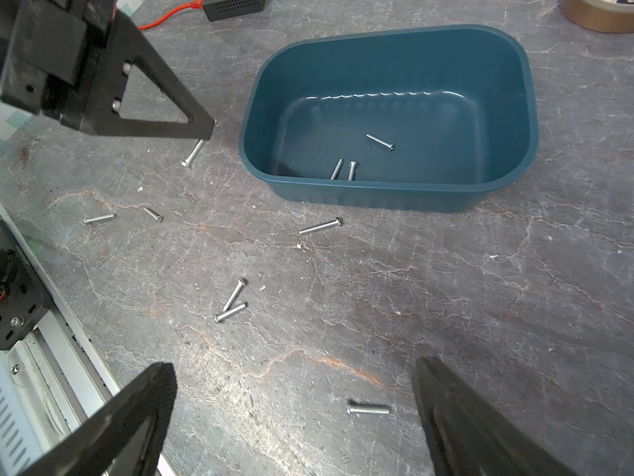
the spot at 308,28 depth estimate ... 39 centimeters
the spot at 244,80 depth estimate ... 38 centimeters
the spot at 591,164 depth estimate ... 27 centimeters
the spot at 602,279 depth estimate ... 24 centimeters
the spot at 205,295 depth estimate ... 28 centimeters
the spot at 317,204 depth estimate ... 30 centimeters
